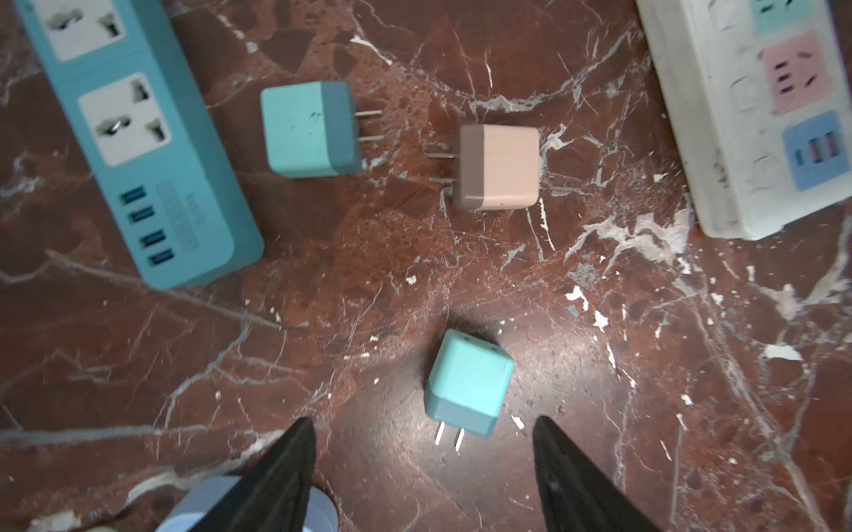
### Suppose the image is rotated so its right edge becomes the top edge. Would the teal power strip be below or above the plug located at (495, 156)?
below

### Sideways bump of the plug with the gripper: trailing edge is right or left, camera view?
left

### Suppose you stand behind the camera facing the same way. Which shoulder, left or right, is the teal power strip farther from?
right

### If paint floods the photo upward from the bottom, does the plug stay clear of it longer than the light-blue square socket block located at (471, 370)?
yes

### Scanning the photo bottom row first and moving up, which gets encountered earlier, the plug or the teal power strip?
the plug

